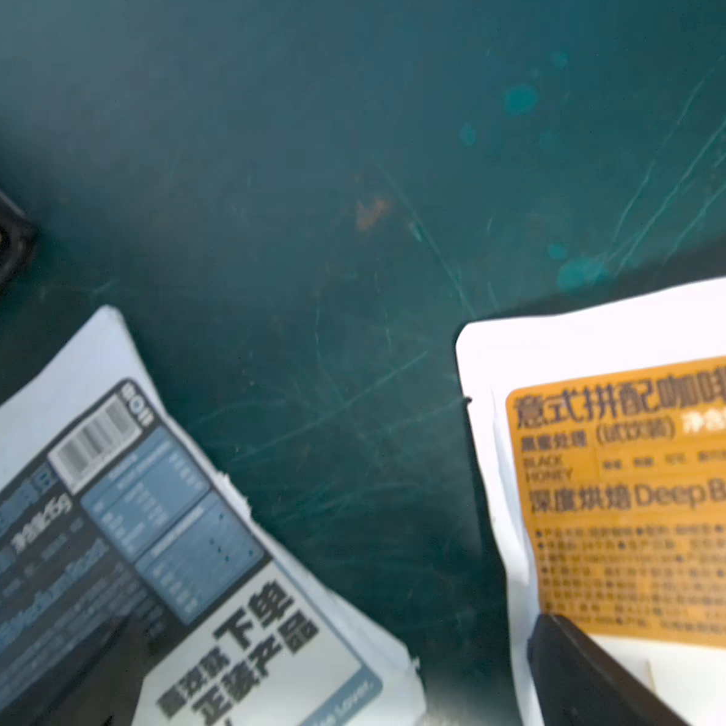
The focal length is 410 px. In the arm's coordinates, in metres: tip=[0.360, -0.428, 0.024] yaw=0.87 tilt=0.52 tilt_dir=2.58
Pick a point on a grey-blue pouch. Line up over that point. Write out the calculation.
Grey-blue pouch: pixel (113, 539)
Going straight down, the gripper lands at: (341, 596)
Gap right in the image: about -0.056 m
Gap up in the image: about 0.013 m
Image right, in the arm's axes = (cos(yaw), sin(yaw)) = (cos(0.87), sin(0.87)) = (0.645, 0.764)
Image up, in the arm's axes = (-sin(yaw), cos(yaw)) = (-0.764, 0.645)
Move = gap right * image right + gap up * image up = -0.056 * (0.645, 0.764) + 0.013 * (-0.764, 0.645) = (-0.046, -0.034) m
Goal = tip + move = (0.360, -0.428) + (-0.046, -0.034) = (0.314, -0.462) m
Length of the move = sqrt((-0.046)^2 + (-0.034)^2) = 0.057 m
Lined up before the move (within 0.02 m)? 0.057 >= 0.02, so no
